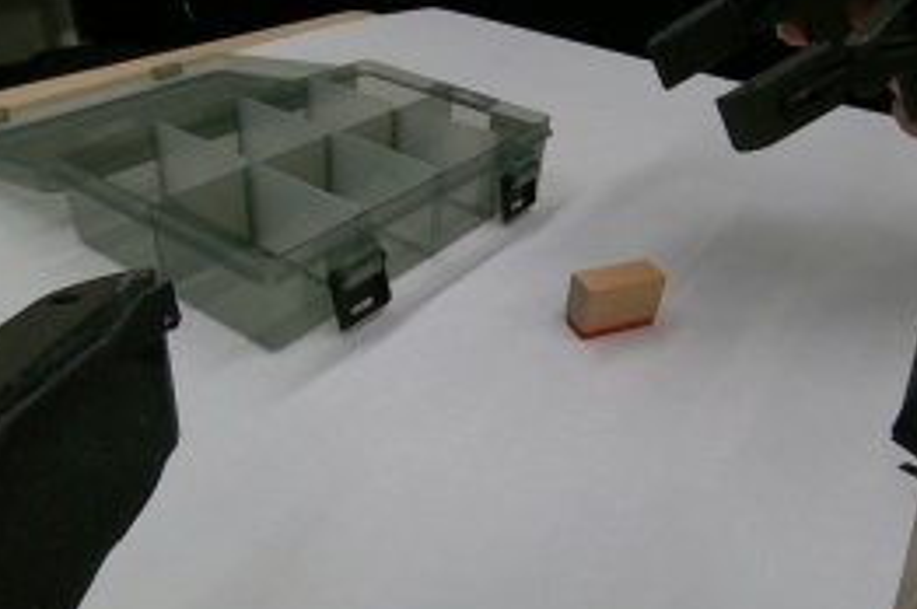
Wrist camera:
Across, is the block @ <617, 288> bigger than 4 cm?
No
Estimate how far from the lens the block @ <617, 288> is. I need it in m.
0.297 m
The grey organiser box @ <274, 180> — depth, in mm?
308 mm
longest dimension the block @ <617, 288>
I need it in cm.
3.9 cm
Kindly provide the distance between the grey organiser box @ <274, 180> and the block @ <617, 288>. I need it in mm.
145 mm
